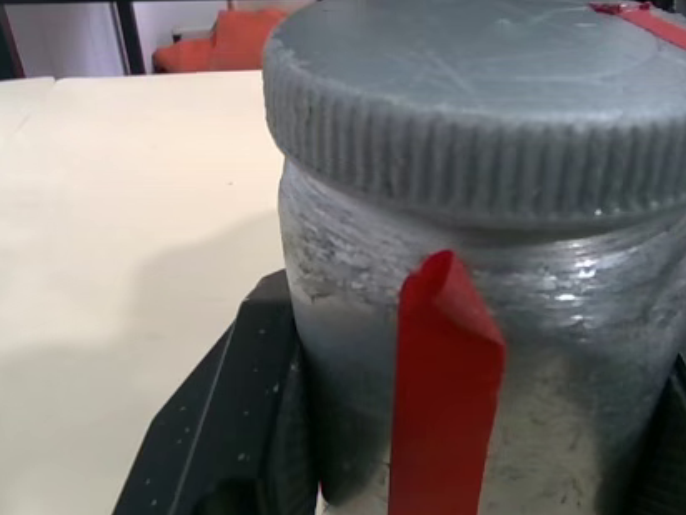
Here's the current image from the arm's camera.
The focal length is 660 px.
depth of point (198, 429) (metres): 0.065
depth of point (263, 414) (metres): 0.064
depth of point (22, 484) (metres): 0.269
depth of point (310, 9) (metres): 0.072
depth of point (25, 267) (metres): 0.399
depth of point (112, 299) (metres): 0.367
